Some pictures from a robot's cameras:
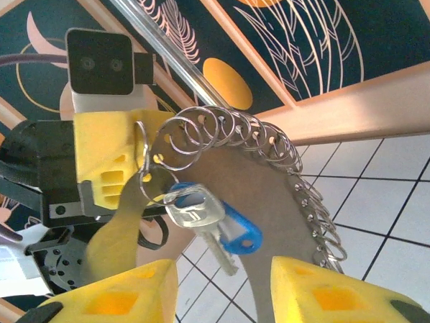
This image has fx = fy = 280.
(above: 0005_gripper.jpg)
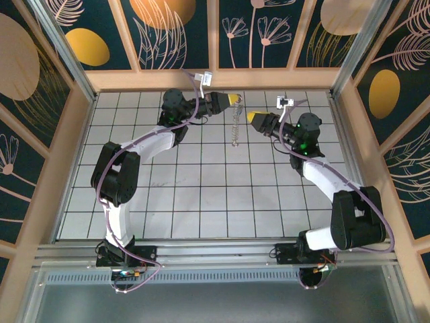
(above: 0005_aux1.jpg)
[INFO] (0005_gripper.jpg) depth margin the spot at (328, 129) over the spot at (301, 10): 0.182 m
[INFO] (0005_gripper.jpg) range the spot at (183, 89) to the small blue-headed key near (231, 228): 0.778 m
